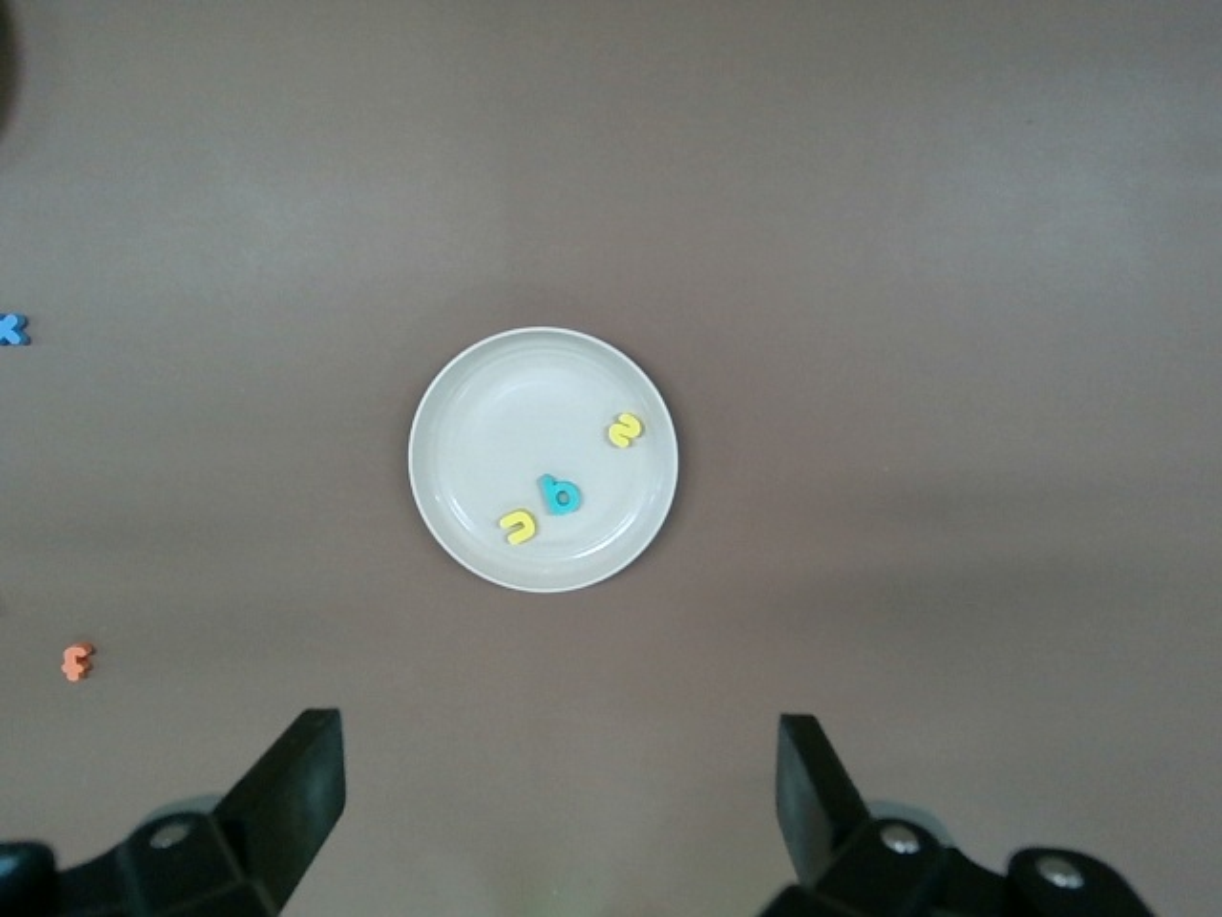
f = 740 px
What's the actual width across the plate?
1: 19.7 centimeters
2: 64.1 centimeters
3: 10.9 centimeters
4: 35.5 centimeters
1
